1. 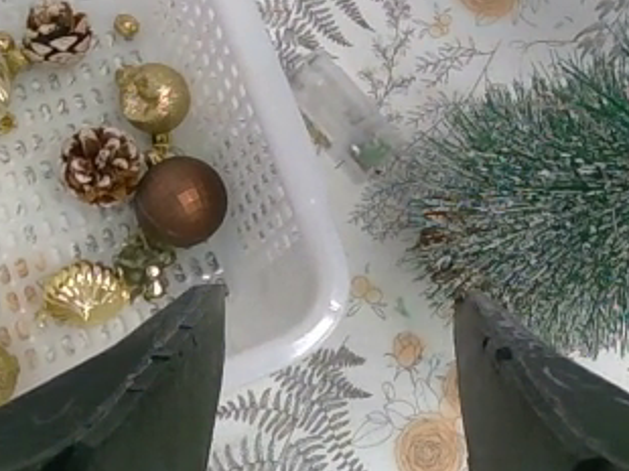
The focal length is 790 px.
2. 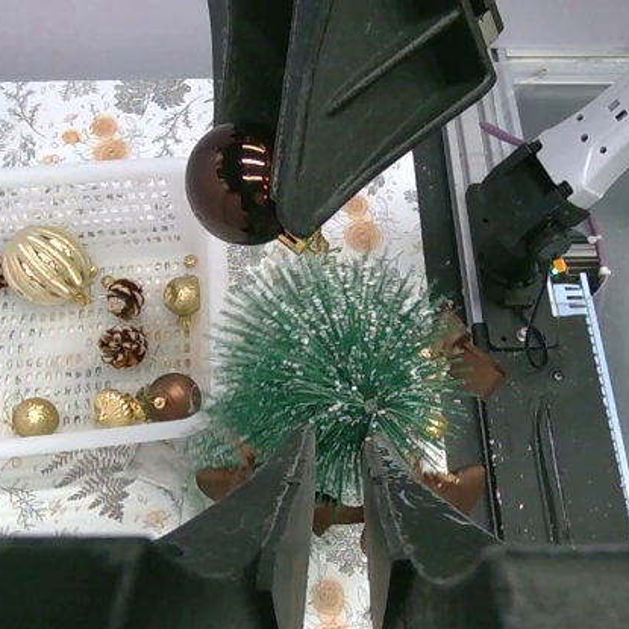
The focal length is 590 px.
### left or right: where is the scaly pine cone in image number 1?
left

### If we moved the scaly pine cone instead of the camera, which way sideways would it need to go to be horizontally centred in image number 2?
right

